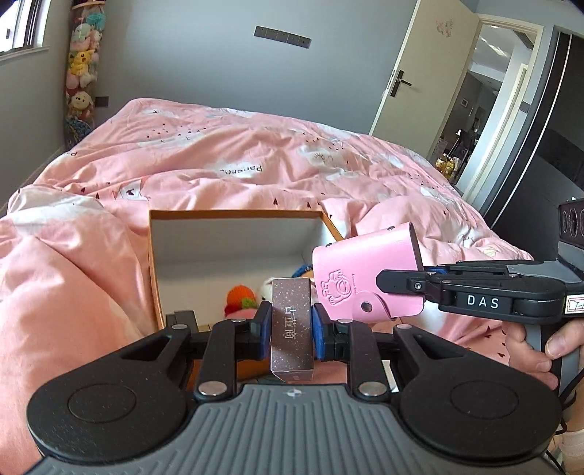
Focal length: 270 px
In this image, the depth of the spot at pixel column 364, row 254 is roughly 0.229 m.
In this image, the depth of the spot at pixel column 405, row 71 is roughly 1.821 m.
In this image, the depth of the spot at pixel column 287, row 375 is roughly 0.131 m.
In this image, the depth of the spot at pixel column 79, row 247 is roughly 0.301 m.
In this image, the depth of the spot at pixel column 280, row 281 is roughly 0.153 m.
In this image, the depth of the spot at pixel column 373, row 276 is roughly 0.222 m.
